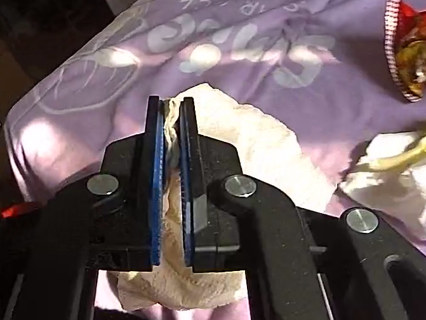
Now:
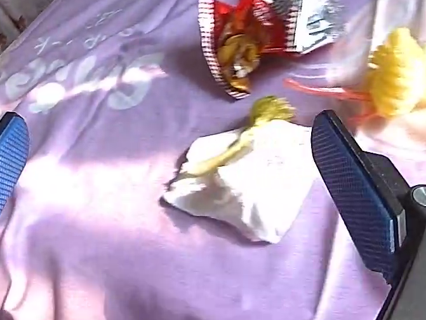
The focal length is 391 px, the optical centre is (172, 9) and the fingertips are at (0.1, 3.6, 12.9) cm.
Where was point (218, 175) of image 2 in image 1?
[409, 176]
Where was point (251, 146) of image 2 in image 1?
out of view
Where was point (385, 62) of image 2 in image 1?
out of view
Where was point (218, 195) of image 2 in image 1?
[397, 193]
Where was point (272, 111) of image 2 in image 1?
out of view
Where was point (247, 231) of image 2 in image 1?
[417, 229]
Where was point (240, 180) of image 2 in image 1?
out of view
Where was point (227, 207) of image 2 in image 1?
[403, 205]
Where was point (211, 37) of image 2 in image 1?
[393, 36]
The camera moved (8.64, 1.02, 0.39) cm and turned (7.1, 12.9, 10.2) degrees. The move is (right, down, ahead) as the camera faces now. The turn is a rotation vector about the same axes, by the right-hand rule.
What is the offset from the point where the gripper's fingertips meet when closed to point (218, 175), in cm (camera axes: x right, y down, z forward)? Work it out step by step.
Match in image 1: (409, 176)
Lens distortion: too large to triangulate
Depth by eye ≈ 18.6 cm
Right of the camera ≈ 2.3 cm
Down from the camera ≈ 8.4 cm
Offset = (right, down, depth) − fingertips = (2.3, 8.4, 18.6) − (0.1, 3.6, 12.9) = (2.2, 4.8, 5.7) cm
Between the fingers? no
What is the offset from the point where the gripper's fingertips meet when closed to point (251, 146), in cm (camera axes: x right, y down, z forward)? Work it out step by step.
Match in image 1: out of view, so can't triangulate
Depth by eye ≈ 19.0 cm
Right of the camera ≈ 4.1 cm
Down from the camera ≈ 7.0 cm
Offset = (right, down, depth) − fingertips = (4.1, 7.0, 19.0) − (0.1, 3.6, 12.9) = (4.0, 3.4, 6.1) cm
Between the fingers? no
